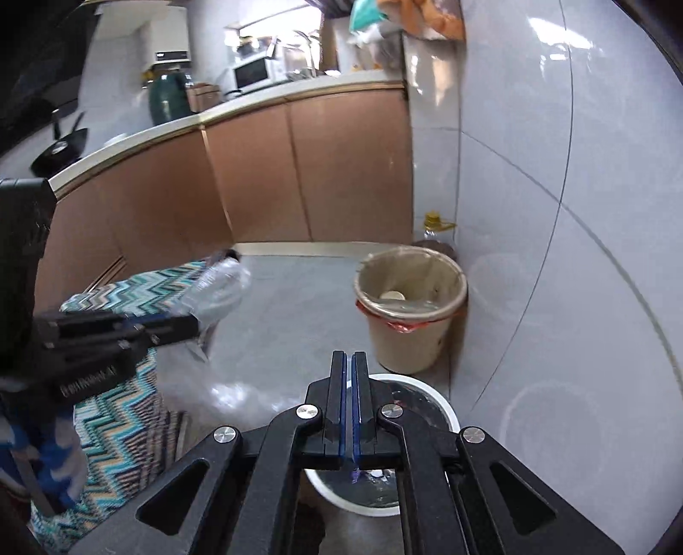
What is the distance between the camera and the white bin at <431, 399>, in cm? 39.9 centimetres.
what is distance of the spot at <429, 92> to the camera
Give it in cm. 55.4 centimetres.
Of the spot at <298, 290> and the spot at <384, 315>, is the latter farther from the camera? No.
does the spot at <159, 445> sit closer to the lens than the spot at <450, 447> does No.
